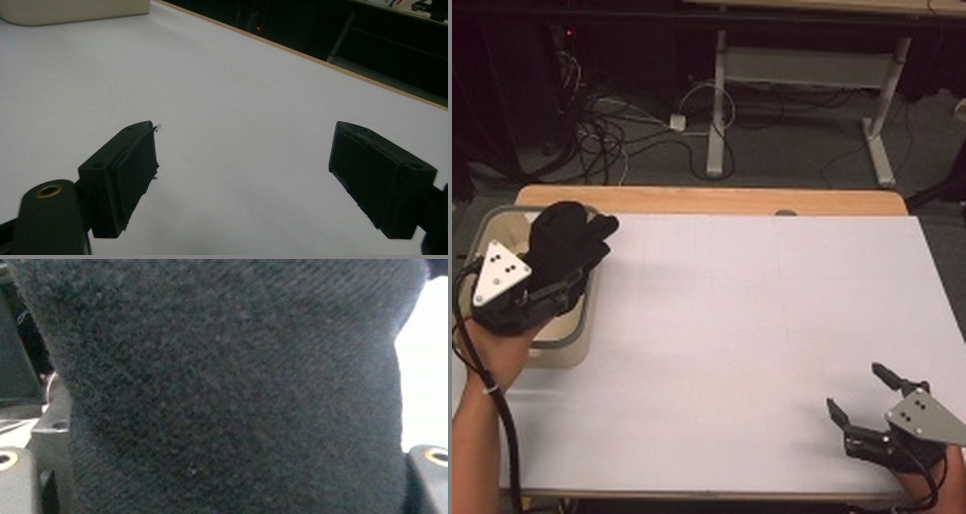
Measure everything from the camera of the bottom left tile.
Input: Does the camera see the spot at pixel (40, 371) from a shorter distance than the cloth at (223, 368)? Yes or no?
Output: No
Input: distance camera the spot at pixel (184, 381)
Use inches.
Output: 2.1 in
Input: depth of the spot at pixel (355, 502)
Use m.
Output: 0.065 m
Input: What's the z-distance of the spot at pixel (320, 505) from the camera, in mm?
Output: 63 mm
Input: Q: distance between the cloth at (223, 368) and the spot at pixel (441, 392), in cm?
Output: 40.7 cm
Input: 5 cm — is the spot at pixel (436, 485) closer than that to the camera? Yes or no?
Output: No
